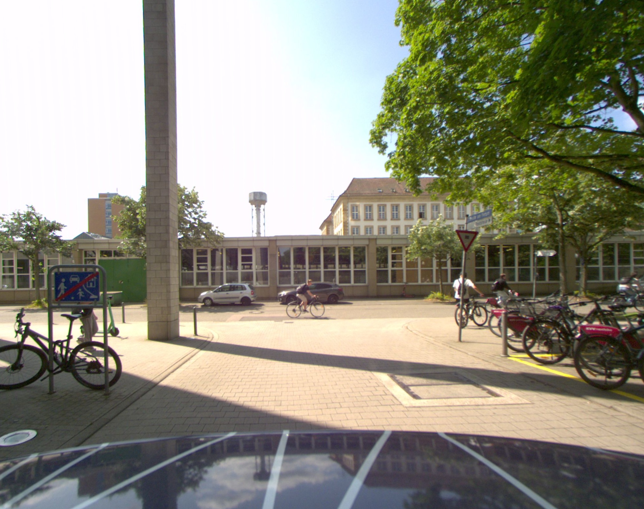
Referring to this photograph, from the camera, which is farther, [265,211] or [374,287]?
[265,211]

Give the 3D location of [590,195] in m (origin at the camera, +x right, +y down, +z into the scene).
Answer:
(10.92, -2.34, 14.03)

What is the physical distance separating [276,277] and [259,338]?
1427cm

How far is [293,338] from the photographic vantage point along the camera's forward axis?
908 cm

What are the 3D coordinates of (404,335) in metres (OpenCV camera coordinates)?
(2.53, 2.52, 9.55)

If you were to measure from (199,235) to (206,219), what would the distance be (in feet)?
8.24

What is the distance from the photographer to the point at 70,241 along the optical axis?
21.1m

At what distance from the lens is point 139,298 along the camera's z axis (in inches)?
866

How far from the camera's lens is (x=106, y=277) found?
22243 mm

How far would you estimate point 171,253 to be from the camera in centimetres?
788

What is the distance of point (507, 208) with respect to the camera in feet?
38.8

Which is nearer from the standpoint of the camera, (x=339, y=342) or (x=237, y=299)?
(x=339, y=342)

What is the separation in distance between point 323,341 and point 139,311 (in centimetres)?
1379

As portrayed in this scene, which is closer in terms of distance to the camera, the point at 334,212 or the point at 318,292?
the point at 318,292

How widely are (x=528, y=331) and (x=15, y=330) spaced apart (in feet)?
25.8

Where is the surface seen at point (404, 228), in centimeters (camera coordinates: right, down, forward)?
(1667, -518, 6548)

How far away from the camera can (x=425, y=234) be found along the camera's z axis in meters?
20.1

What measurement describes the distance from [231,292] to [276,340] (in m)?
11.3

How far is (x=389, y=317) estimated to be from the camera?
14.6 meters

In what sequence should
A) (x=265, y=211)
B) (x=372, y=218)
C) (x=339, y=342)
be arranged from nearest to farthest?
(x=339, y=342) → (x=265, y=211) → (x=372, y=218)

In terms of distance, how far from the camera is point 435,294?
24577 millimetres

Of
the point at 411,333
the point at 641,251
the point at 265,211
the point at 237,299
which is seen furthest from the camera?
the point at 265,211

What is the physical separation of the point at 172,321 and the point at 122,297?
1833 centimetres
